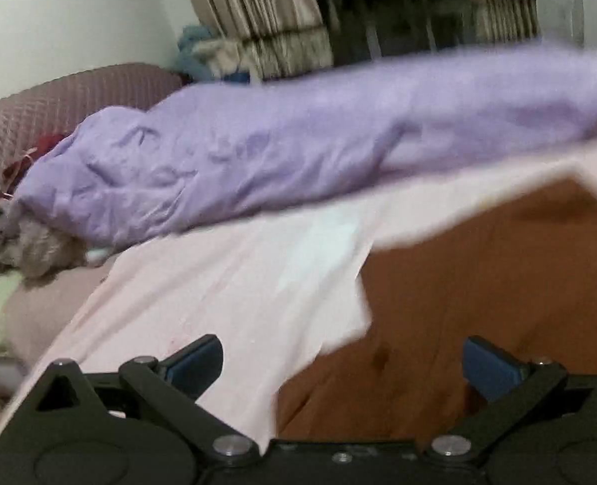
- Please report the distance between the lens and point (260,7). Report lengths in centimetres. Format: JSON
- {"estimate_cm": 205}
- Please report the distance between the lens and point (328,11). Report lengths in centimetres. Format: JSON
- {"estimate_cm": 277}
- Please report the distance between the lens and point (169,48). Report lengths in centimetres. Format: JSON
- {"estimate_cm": 229}
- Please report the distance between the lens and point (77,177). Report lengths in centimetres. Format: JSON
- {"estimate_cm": 73}
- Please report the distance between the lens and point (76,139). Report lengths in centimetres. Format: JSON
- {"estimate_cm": 89}
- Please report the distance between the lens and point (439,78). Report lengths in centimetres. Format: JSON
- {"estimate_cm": 74}
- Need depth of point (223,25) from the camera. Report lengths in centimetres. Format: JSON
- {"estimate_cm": 225}
